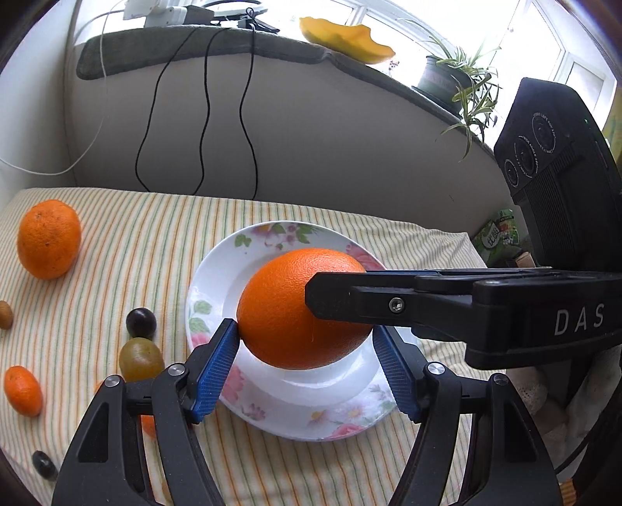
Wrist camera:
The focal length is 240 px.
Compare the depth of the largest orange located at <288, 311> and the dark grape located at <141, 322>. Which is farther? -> The dark grape
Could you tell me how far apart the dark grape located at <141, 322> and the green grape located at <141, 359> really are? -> 29 millimeters
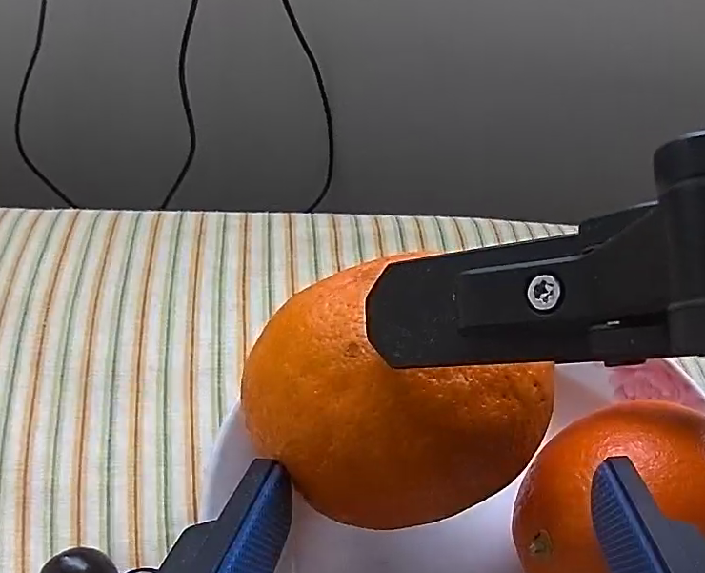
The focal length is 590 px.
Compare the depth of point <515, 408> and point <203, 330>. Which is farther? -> Point <203, 330>
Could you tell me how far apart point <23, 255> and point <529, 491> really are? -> 206 millimeters
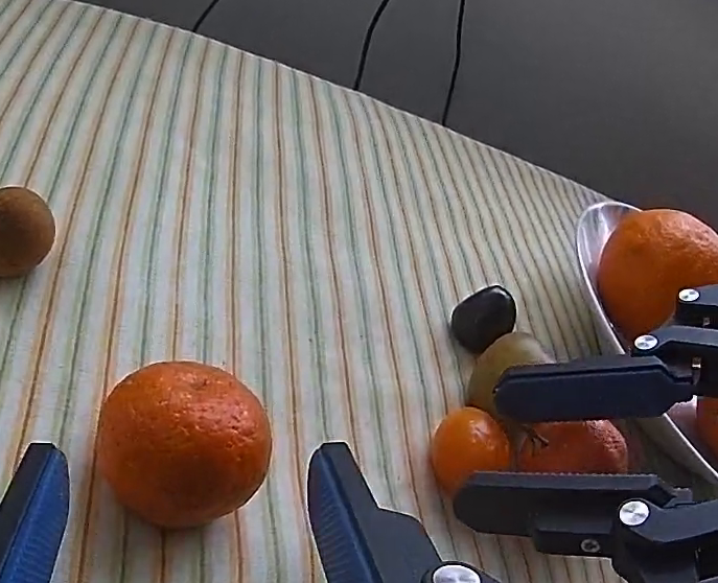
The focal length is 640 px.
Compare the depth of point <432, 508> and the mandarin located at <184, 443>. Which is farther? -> Point <432, 508>
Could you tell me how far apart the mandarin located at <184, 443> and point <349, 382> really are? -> 81 millimeters
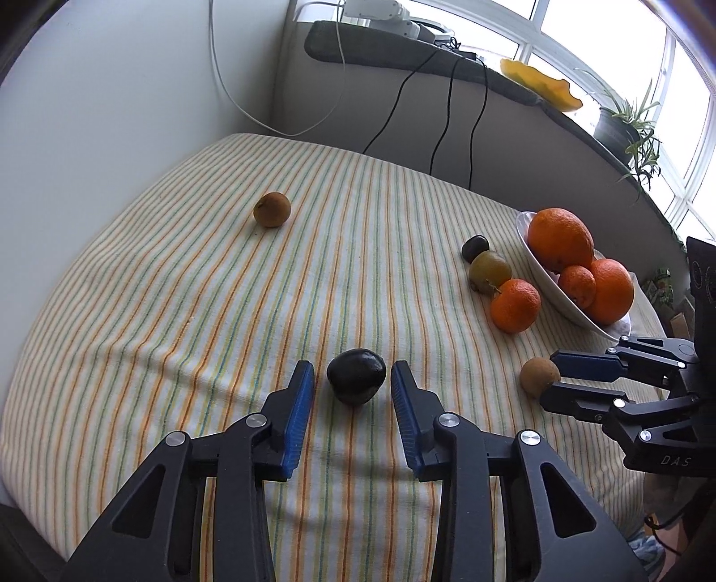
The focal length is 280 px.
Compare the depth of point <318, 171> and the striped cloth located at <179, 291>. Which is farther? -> Point <318, 171>
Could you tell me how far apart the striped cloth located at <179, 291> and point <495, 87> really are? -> 532 millimeters
